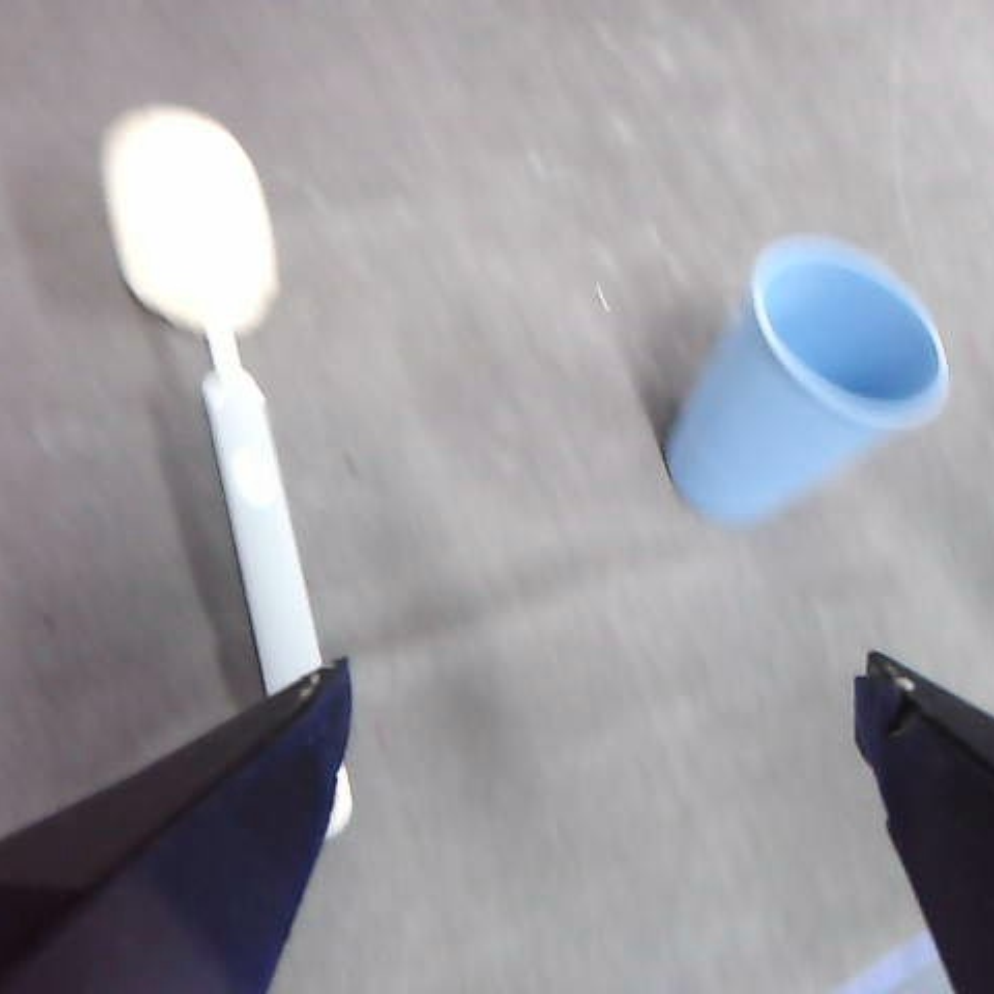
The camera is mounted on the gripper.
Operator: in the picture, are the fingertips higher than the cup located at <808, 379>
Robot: no
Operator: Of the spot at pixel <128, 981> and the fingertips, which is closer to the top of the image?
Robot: the fingertips
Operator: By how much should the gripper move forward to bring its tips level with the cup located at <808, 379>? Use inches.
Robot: 8.0 in
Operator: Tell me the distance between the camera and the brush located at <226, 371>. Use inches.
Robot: 13.9 in
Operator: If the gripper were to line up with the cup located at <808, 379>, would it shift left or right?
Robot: right
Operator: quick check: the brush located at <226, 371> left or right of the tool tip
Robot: left
